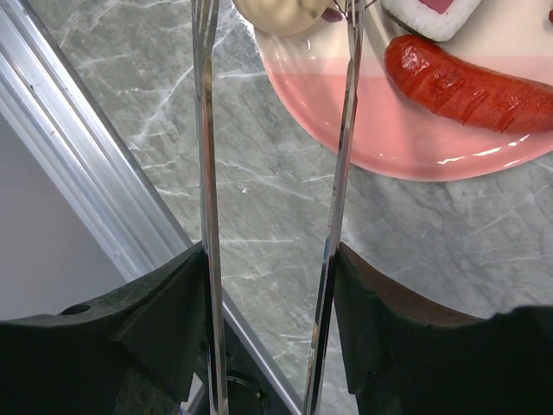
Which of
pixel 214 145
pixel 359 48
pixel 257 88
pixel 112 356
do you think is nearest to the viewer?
pixel 112 356

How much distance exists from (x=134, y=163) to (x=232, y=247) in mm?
108

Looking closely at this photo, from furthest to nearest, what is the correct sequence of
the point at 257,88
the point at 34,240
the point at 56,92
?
the point at 34,240, the point at 56,92, the point at 257,88

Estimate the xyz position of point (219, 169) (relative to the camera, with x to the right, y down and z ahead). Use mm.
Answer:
(-49, -28, 263)

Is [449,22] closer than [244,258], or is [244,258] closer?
[449,22]

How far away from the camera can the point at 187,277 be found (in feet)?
0.363

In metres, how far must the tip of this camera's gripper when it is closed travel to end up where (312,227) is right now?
0.114

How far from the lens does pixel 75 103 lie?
10.87 inches

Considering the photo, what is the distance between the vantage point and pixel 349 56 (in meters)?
0.199

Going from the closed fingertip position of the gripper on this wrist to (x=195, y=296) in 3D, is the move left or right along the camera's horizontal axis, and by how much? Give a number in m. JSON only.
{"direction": "left", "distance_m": 0.025}

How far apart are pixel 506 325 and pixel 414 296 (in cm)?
5.3

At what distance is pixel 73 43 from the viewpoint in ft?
0.839

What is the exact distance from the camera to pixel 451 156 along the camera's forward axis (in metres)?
0.203

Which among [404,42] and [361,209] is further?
[361,209]

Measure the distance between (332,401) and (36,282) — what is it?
0.349m

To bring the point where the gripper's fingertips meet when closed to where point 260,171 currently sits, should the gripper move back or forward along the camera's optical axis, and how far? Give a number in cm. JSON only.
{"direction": "forward", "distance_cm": 10.4}

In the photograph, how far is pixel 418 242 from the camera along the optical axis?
24.1cm

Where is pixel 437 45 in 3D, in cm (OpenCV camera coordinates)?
(8.5, -8.8, 18.4)

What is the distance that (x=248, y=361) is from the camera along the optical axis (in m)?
0.333

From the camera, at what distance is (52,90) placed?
0.277 meters

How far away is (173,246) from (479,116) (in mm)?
255

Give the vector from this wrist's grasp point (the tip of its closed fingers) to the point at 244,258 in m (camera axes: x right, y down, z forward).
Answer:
(-0.028, 0.026, 0.141)

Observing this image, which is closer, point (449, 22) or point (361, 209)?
point (449, 22)

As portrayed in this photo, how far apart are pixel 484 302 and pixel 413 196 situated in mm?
97

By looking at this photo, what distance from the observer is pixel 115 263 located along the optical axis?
0.335 m

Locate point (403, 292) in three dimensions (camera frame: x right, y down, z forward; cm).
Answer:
(3.1, 2.3, 8.8)

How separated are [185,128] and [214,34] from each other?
71 mm
